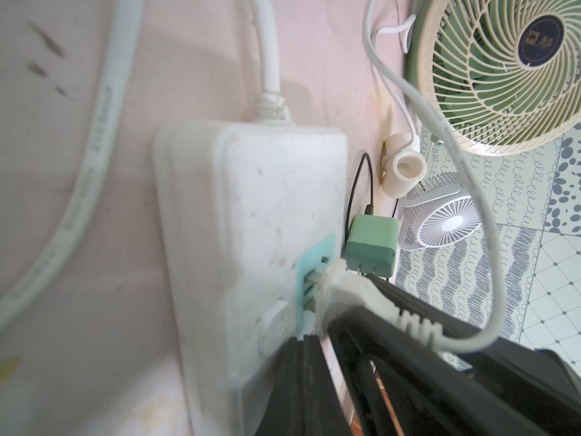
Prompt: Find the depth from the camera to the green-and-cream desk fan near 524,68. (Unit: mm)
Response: 259 mm

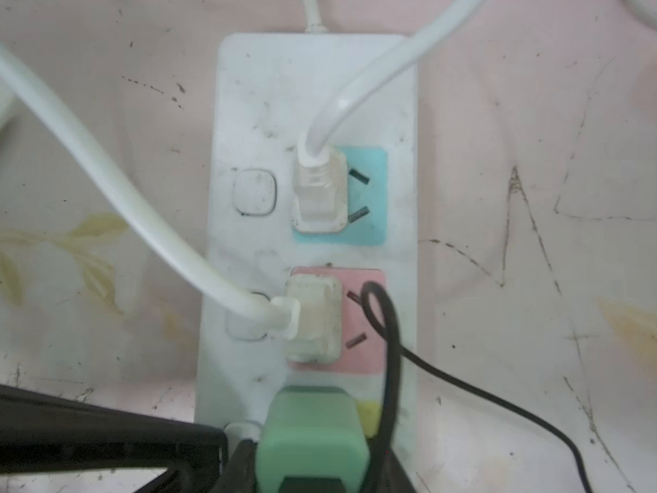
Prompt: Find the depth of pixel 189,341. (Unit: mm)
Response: 153 mm

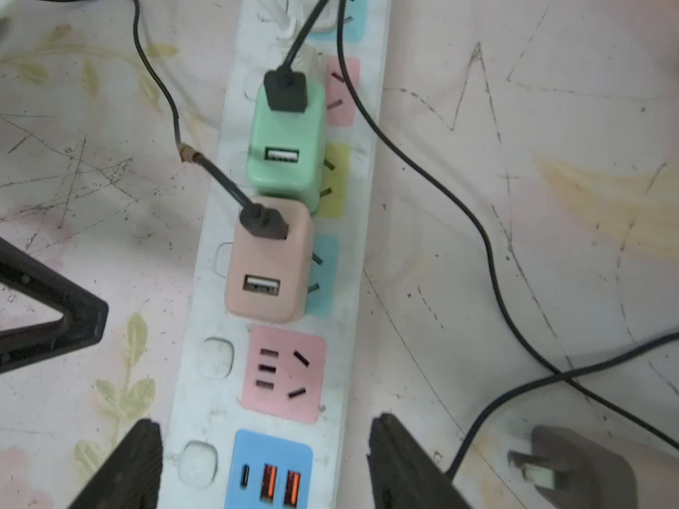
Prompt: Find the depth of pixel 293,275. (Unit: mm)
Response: 143 mm

